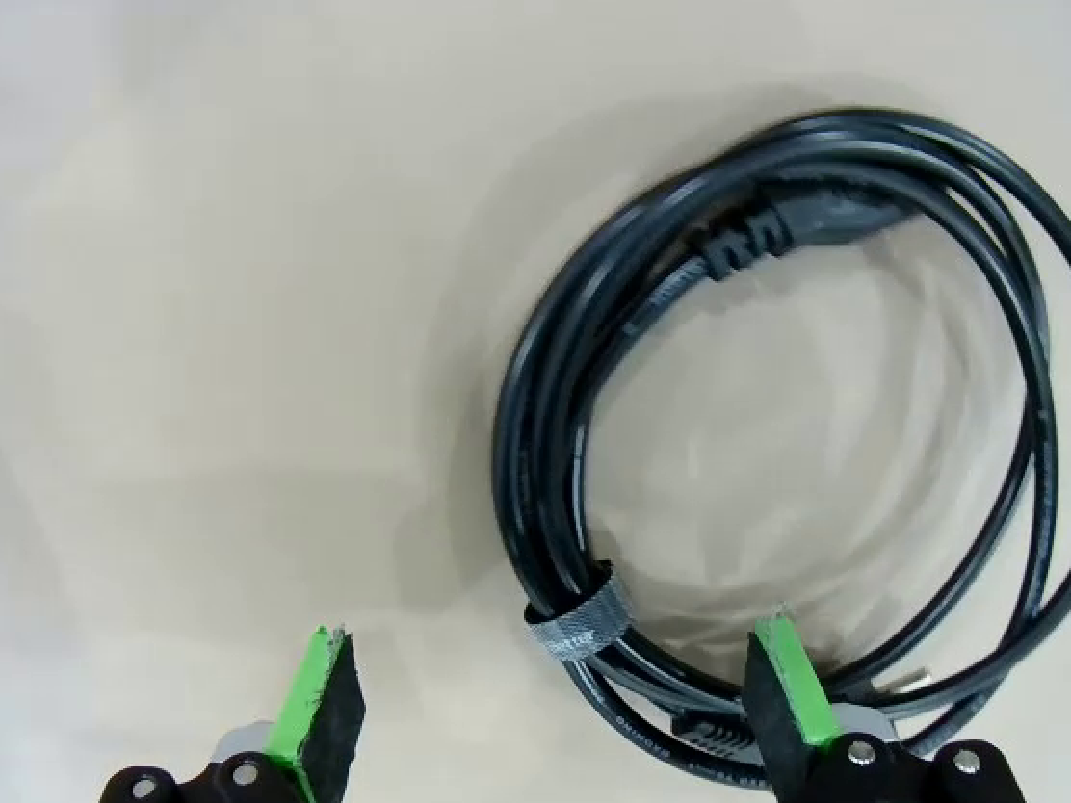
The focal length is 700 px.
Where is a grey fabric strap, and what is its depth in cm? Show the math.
Location: (578, 634)
Endpoints: (539, 641), (627, 600)
Size in the image = sqrt((627 - 539)^2 + (641 - 600)^2) = 97 px
Physical size: about 2.1 cm
Depth = focal length * physical size / size in the image = 700 * 2.1 / 97 = 15.2 cm
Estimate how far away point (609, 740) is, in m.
0.180
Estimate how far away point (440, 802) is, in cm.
18.1
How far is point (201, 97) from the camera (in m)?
0.115
